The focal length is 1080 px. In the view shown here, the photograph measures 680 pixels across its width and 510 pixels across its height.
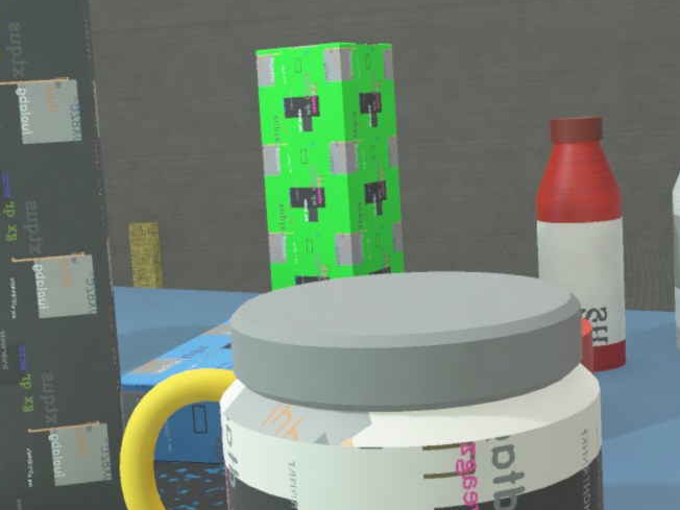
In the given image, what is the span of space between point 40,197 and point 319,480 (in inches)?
8.18

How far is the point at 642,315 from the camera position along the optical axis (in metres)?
0.761

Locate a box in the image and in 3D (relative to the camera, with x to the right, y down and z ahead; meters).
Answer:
[330, 162], at (-0.007, -0.065, 0.750)

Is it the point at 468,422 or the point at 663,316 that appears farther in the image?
the point at 663,316

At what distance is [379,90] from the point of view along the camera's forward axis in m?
0.778

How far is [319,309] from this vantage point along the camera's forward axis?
9.12 inches

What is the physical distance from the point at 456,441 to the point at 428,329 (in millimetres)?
22

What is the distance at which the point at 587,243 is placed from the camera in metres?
0.601

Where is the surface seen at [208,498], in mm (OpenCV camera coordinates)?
(-55, 101, 450)

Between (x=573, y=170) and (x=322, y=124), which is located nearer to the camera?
(x=573, y=170)

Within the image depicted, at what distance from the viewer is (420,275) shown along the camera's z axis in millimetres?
267

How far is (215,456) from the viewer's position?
1.611 feet

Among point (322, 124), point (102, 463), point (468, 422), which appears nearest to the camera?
point (468, 422)

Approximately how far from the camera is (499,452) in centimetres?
20.2

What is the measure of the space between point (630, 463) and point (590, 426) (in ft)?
0.857

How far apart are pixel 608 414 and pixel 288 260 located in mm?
309

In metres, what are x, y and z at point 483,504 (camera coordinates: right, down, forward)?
(0.027, 0.047, 0.202)

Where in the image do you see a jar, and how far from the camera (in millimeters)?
(413, 414), 203 millimeters

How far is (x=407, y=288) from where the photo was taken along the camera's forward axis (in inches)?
9.87

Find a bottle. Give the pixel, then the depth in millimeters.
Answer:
[584, 233], 601 millimeters
